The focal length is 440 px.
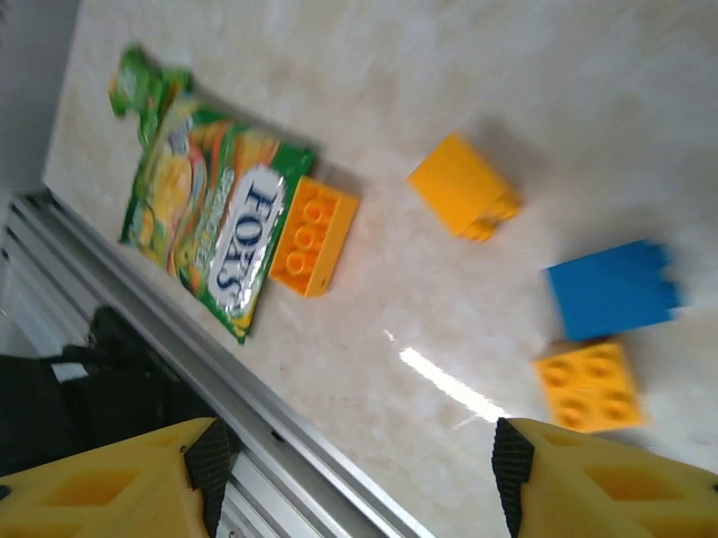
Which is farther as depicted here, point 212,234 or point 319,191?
point 212,234

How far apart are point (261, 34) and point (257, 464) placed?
11.92 inches

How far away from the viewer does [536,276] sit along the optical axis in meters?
0.213

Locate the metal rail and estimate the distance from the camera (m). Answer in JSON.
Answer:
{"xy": [224, 381], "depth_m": 0.343}

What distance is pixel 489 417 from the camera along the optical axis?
0.227 meters

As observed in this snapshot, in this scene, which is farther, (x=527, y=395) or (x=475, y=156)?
(x=527, y=395)

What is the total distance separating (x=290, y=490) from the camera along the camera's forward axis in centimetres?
30.4

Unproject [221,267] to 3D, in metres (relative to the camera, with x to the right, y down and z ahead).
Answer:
(-0.092, -0.004, 0.294)

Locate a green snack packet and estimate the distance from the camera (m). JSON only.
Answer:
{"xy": [213, 224], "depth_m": 0.293}

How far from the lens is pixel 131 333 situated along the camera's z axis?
0.378 m

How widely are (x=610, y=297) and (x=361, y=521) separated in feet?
0.695

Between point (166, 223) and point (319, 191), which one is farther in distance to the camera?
point (166, 223)

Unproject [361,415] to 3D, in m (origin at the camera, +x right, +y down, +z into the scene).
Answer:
(0.002, 0.086, 0.268)

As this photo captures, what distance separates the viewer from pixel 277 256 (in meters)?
0.268

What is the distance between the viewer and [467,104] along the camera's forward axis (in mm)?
227

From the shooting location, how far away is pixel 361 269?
26.4cm

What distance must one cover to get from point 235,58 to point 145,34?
114 millimetres

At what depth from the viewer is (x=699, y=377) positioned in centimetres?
18.1

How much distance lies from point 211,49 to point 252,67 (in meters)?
0.048
